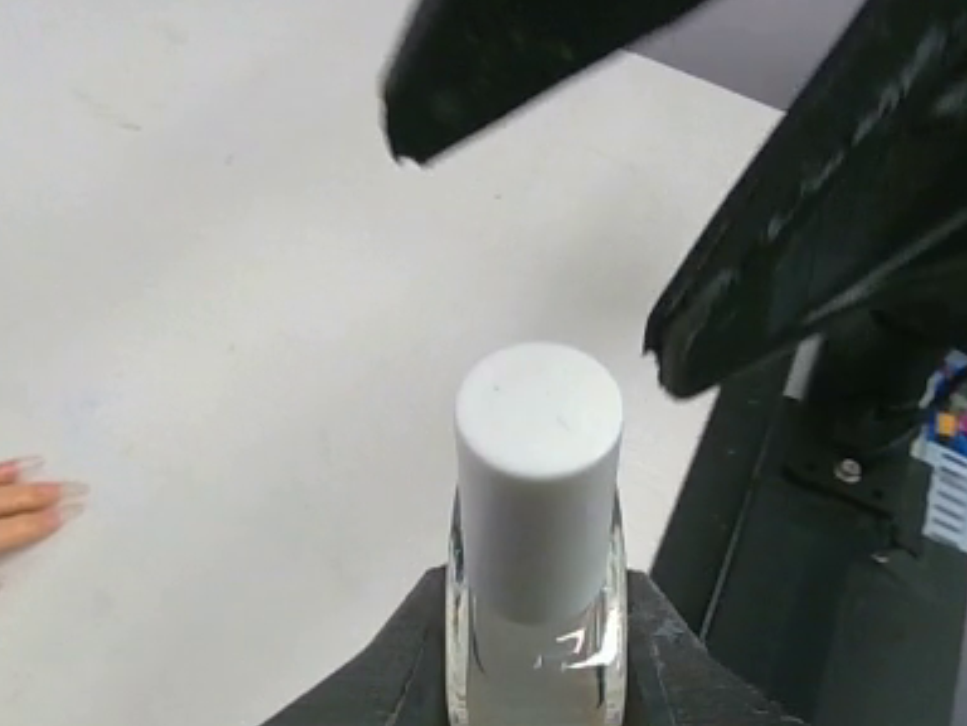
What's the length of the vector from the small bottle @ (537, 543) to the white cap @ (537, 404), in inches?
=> 0.6 in
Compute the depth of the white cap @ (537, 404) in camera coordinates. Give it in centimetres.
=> 9.5 cm
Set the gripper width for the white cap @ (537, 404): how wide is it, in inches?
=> 0.6 in
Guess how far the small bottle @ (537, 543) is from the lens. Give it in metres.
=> 0.101 m
